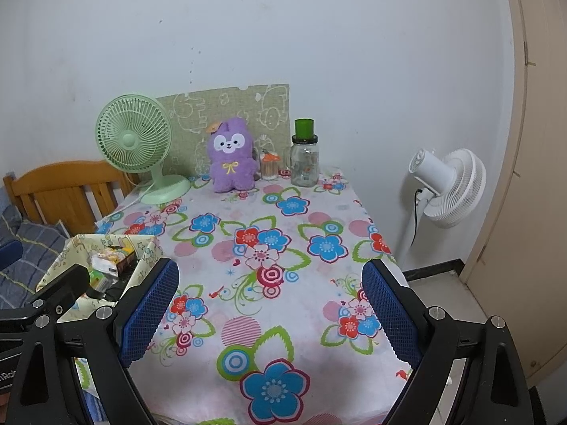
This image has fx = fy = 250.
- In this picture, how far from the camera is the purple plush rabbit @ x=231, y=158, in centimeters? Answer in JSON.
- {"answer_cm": 68.0}
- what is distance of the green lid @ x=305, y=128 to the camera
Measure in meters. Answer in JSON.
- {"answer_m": 0.632}
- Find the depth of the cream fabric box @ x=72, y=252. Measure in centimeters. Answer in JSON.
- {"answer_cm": 34.4}
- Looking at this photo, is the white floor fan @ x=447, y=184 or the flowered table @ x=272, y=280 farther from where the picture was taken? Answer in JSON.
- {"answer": "white floor fan"}
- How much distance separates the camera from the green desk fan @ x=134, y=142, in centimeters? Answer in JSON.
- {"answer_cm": 53.2}
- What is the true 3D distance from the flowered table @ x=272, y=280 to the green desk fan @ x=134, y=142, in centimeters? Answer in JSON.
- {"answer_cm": 45.3}
